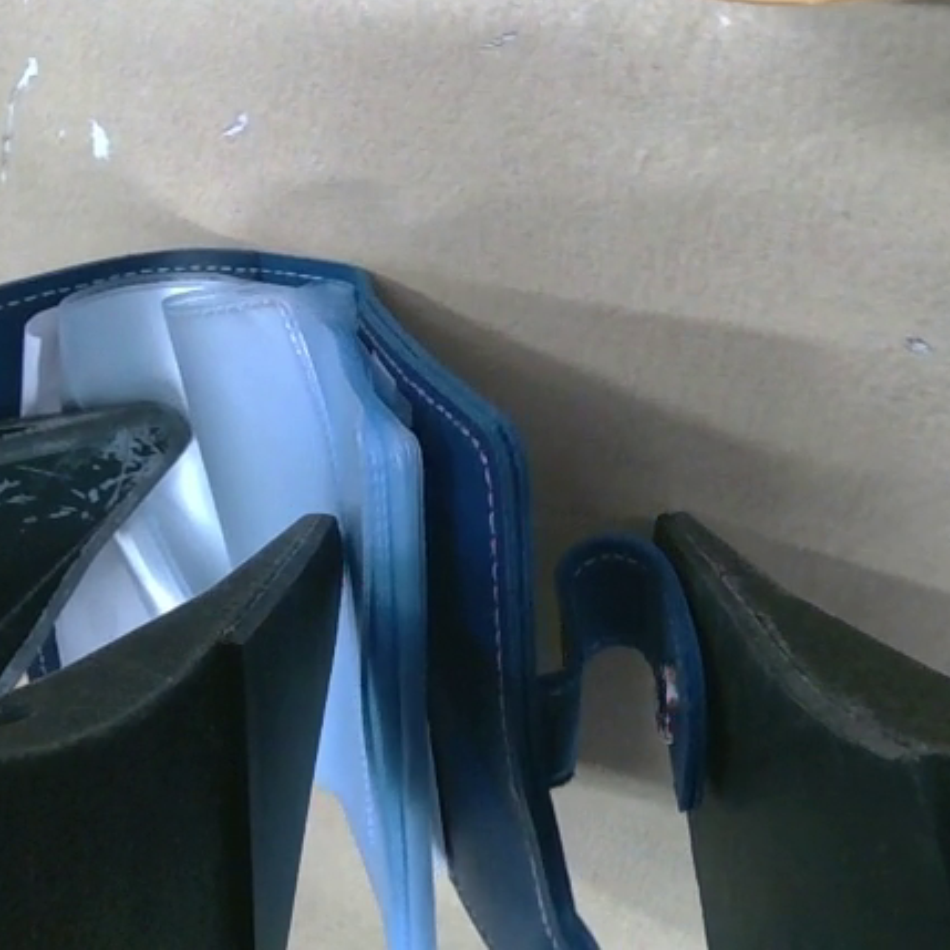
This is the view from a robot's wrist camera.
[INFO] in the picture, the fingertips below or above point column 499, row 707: above
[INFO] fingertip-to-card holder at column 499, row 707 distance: 0.030 m
